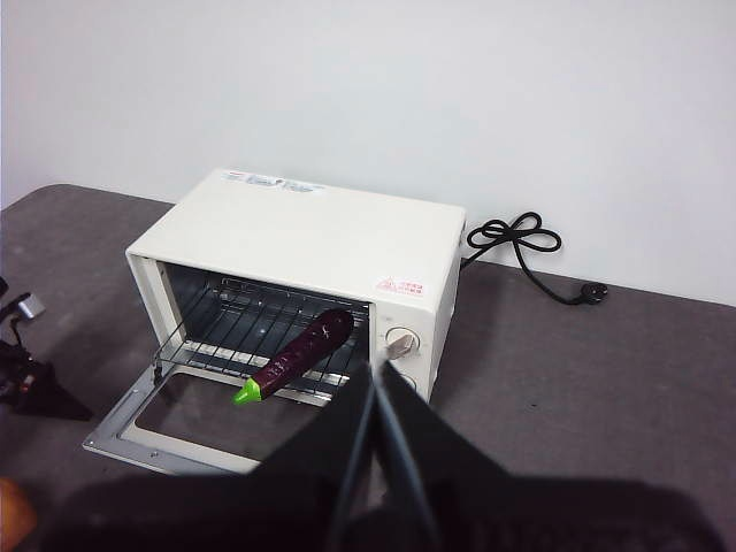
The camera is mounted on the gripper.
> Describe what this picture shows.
A small white toaster oven sits on a dark gray surface against a white wall, with its door open and a dark purple eggplant with a green tip resting on the rack inside.
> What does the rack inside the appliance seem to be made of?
It seems to be made of metal wire.
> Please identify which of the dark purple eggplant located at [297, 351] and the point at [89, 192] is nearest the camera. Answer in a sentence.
Between the dark purple eggplant located at [297, 351] and the point at [89, 192], the one closer to the camera is the dark purple eggplant located at [297, 351].
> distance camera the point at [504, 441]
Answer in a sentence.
The picture puts the point at [504, 441] at a depth of 63.8cm.
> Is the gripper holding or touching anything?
No, the gripper does not appear to be holding anything.
